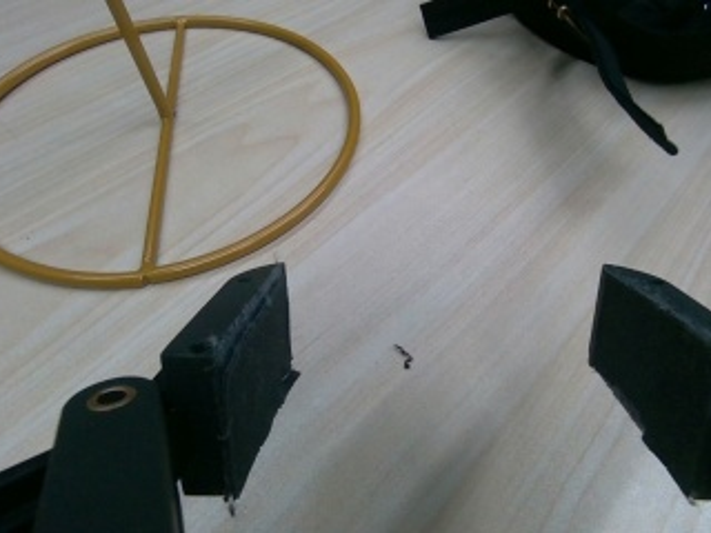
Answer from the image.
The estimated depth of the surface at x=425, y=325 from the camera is 14.9 cm.
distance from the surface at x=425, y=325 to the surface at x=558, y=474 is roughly 5.5 cm
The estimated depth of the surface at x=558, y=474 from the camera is 12.3 cm.
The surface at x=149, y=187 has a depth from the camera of 18.8 cm.
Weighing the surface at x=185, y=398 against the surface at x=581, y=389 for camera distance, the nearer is the surface at x=185, y=398.
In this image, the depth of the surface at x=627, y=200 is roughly 17.5 cm.
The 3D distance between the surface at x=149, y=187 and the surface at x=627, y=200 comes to 18.1 cm.
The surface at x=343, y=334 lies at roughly 14.9 cm from the camera.
